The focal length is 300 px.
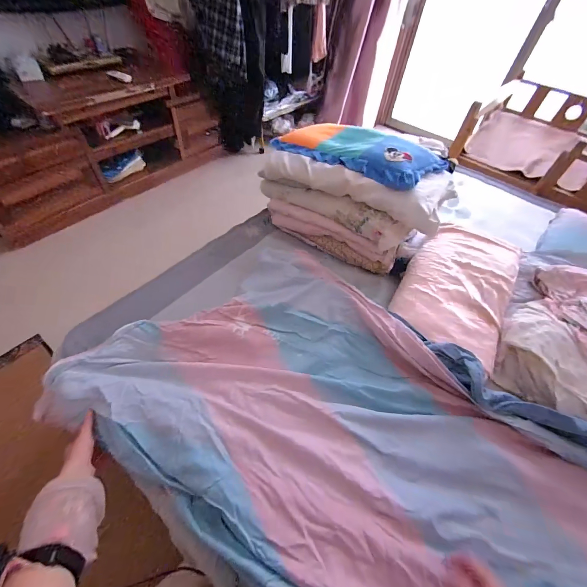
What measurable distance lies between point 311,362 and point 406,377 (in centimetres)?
23.1

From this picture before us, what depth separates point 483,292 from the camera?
2.777 ft

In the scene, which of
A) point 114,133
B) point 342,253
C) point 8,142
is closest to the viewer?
point 342,253

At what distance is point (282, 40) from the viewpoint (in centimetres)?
175.9

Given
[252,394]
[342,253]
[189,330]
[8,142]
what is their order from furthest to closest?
[8,142] → [342,253] → [189,330] → [252,394]

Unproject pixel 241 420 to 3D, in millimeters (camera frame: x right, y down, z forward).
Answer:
(-107, 261, 606)

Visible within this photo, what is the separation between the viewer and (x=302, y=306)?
2.562 feet

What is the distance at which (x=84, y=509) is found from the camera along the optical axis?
43.5cm

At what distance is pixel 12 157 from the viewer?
137.1cm

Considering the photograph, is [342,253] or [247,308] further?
[342,253]

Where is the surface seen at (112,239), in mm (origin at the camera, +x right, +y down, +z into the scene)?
(-1170, -348, 1914)

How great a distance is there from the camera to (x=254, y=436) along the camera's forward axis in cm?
59.4

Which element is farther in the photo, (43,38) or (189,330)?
(43,38)

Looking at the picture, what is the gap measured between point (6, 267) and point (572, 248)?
8.701 feet

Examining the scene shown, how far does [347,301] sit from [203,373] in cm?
40.1

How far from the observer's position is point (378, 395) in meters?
0.693

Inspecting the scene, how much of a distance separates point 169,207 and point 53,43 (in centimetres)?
90.2

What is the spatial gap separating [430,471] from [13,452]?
4.850 ft

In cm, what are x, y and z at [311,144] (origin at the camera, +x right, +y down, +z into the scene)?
(5.9, -48.1, 95.0)

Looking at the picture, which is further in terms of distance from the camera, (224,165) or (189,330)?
(224,165)

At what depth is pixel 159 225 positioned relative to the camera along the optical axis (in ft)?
6.723

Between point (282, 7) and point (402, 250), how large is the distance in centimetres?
164.0

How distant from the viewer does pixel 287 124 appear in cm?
243.8
